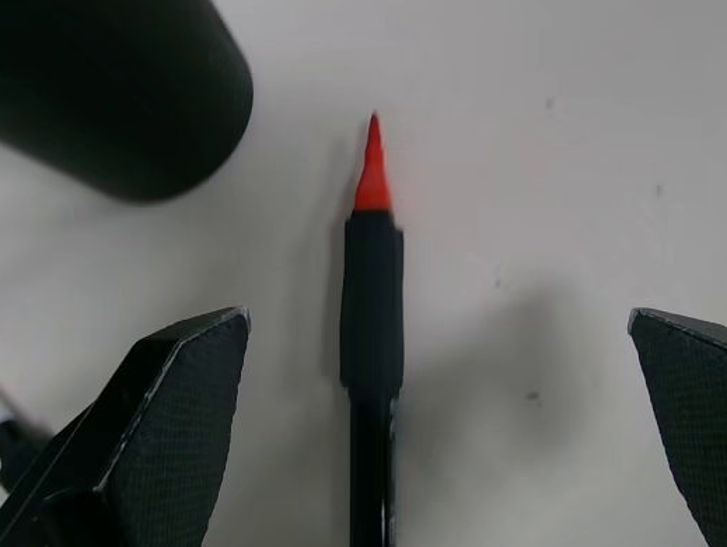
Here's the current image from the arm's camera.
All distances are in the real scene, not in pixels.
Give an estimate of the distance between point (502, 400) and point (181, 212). ~103 millimetres
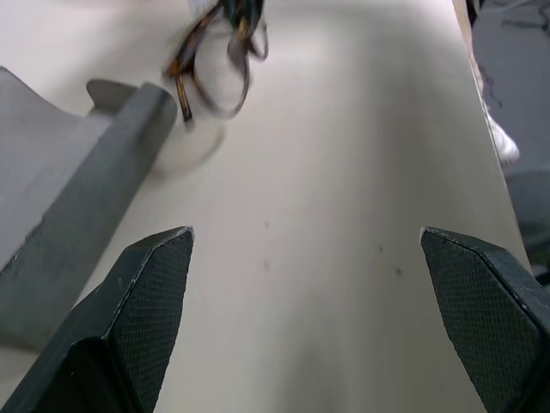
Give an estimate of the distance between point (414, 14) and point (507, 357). ~326 millimetres
